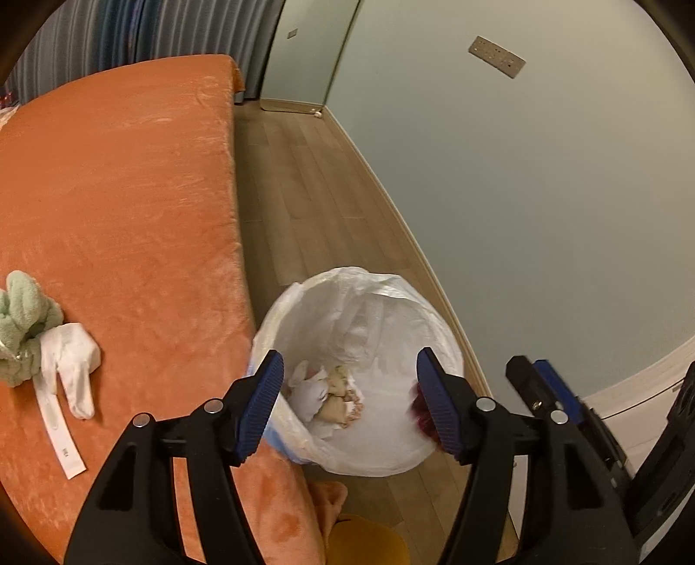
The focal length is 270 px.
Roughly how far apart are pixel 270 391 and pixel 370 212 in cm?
123.7

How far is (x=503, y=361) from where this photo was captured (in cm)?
82.2

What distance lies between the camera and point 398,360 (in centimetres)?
41.6

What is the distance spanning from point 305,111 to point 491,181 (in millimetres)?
1529

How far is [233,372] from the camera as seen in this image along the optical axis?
259mm

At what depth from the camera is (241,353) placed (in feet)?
0.911

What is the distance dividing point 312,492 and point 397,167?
1.271 metres

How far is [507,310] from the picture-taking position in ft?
2.624

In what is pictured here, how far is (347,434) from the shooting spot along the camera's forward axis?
1.372 ft

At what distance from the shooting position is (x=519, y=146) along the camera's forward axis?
648mm

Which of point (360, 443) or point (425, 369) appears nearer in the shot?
point (425, 369)

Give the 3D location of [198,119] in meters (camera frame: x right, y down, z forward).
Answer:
(-0.356, -0.384, 0.472)

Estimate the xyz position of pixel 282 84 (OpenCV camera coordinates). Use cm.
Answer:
(-46.6, -139.7, 147.6)

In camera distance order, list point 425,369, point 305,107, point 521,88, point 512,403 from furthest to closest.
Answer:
point 305,107, point 512,403, point 521,88, point 425,369

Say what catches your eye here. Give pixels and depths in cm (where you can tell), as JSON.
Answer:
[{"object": "white-lined trash bin", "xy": [278, 322], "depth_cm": 27.2}, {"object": "white strip", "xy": [56, 430]}, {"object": "white sock", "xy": [71, 360]}, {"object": "green fluffy sock", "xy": [19, 322]}, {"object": "wall", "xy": [543, 195], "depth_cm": 62.4}, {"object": "orange bed", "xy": [117, 183]}]

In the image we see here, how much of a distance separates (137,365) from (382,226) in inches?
45.64

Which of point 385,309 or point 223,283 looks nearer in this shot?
point 223,283

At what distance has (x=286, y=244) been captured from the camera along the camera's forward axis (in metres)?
0.995
